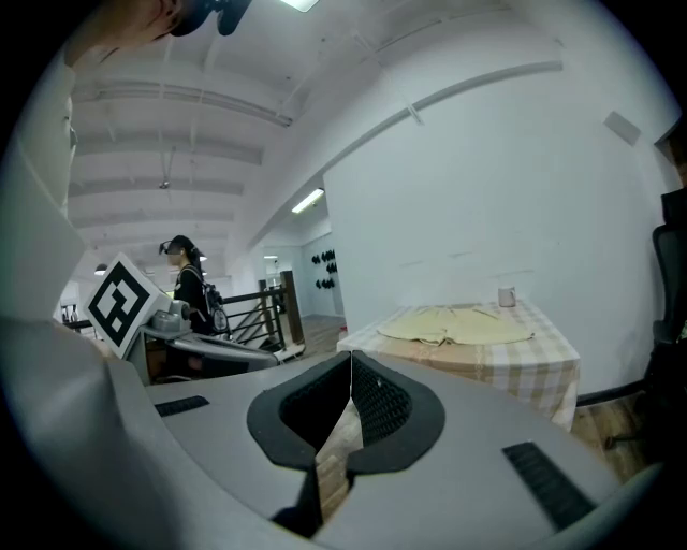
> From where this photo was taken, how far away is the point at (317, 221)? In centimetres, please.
It's about 449.4 centimetres away.
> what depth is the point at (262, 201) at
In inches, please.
It's roughly 104.9 inches from the lens.
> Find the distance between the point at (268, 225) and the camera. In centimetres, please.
It's 264.6 centimetres away.
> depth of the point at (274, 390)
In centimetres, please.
I'd say 6.0 centimetres.
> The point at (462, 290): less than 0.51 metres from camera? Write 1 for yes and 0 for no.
0
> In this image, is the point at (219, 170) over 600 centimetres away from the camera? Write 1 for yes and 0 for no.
0
